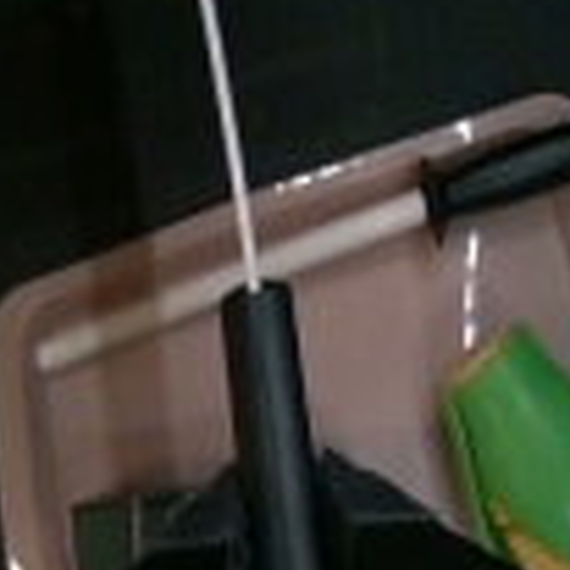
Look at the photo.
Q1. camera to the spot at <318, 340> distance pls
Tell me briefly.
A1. About 296 millimetres from the camera.

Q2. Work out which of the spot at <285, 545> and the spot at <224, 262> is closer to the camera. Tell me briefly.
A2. That would be the spot at <285, 545>.

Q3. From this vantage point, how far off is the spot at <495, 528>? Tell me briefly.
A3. The camera is 273 millimetres from the spot at <495, 528>.

